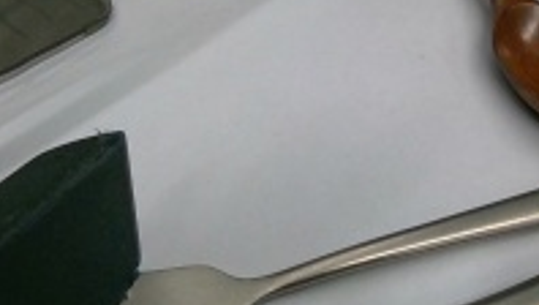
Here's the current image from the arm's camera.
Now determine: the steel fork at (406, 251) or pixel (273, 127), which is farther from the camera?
pixel (273, 127)

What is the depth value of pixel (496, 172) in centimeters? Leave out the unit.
16.6

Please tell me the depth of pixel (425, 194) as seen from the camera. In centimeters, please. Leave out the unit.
16.2

